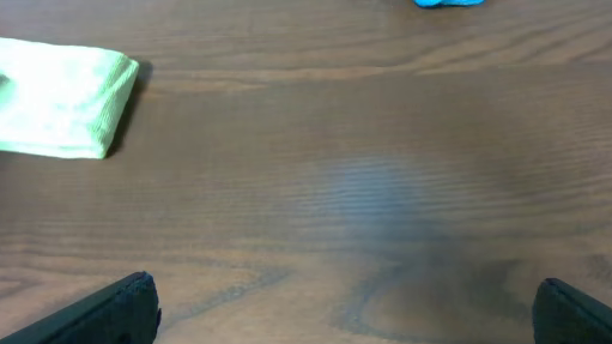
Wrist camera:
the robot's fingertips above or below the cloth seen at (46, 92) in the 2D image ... below
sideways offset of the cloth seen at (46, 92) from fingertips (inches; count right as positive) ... -10
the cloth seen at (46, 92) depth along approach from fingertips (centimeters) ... 27
